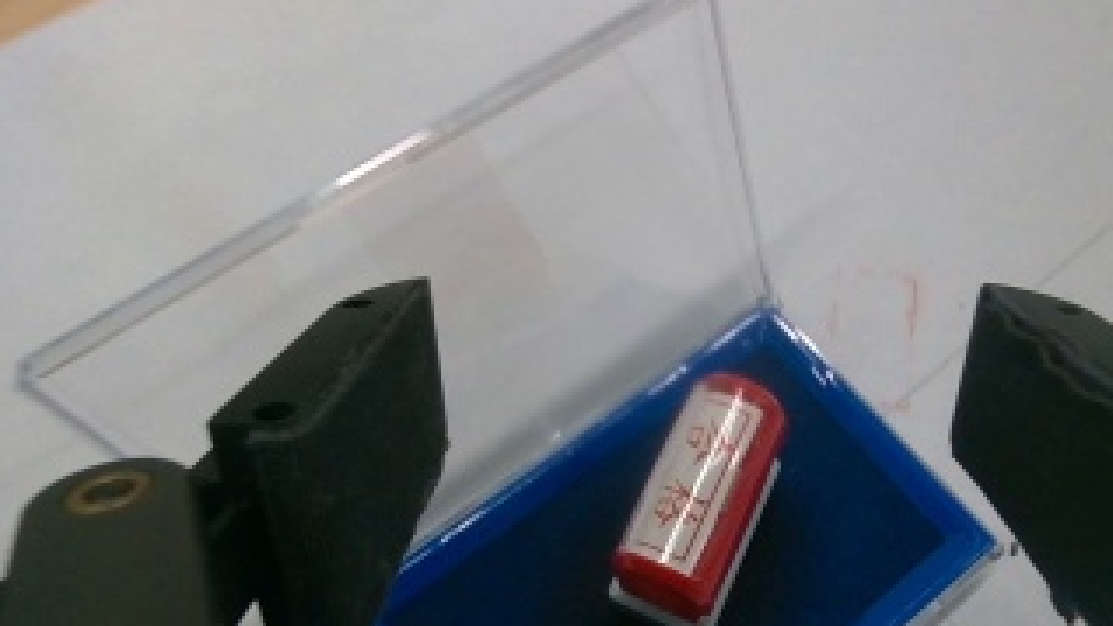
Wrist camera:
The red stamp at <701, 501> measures 0.023 m across.
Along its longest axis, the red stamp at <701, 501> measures 0.055 m.
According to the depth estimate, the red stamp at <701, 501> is 0.151 m from the camera.
